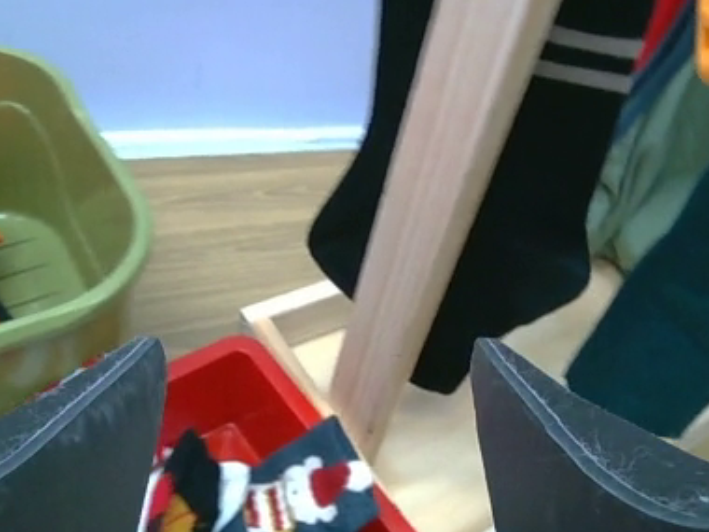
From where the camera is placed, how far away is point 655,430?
422mm

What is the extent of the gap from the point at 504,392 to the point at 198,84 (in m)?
0.68

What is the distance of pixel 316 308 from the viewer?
1.868ft

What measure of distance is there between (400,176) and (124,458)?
0.25m

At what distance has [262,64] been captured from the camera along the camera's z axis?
0.75 m

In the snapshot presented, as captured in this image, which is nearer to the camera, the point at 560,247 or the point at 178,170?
the point at 560,247

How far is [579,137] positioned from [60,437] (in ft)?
0.91

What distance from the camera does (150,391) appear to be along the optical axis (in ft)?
0.46

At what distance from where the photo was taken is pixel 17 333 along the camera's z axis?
347 mm

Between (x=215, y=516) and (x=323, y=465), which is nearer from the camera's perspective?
(x=215, y=516)

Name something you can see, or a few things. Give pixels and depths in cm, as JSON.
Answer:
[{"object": "loose socks", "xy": [278, 527], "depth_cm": 39.2}]

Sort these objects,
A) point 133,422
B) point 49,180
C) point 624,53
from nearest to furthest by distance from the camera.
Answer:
point 133,422
point 624,53
point 49,180

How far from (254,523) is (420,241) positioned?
17.6 centimetres

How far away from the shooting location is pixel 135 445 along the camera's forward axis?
0.13m

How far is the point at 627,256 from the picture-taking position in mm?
699

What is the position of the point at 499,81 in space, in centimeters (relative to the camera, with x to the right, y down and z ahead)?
(5.7, -7.2, 28.7)

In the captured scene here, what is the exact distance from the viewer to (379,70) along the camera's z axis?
370 mm

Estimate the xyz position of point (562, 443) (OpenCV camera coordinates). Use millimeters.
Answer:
(26, 22, 92)
